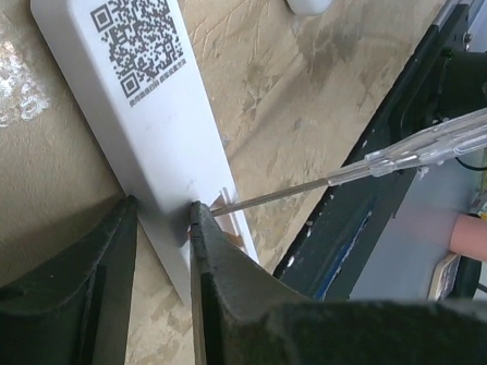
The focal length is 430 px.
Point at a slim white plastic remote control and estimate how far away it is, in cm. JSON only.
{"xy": [109, 19], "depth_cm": 10.7}
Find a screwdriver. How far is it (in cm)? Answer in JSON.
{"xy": [451, 138], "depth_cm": 14.0}
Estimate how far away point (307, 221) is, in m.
0.28
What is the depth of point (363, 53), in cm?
29.0
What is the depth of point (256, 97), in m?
0.20
